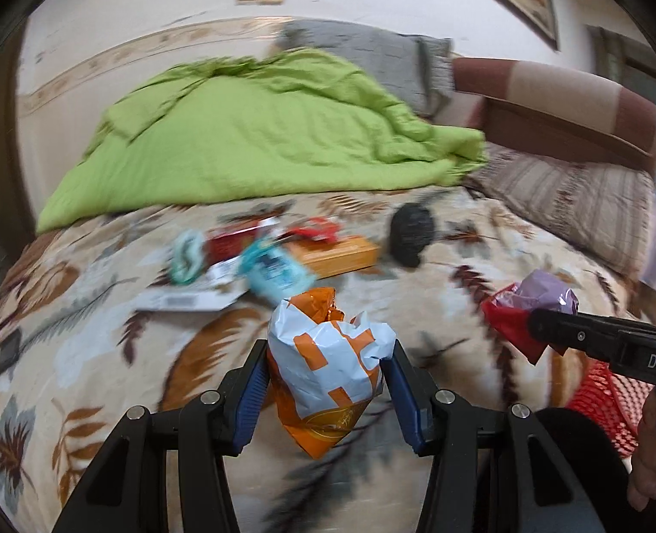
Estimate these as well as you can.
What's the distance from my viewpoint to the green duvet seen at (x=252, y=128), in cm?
56 centimetres, roughly.

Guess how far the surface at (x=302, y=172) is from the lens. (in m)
0.56 metres, roughly.

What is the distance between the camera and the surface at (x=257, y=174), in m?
0.53 metres, roughly.

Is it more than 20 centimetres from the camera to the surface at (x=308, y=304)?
nope

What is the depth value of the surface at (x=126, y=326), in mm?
I'd say 209 millimetres.

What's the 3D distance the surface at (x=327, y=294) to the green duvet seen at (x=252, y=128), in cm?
Straight line: 60 centimetres.

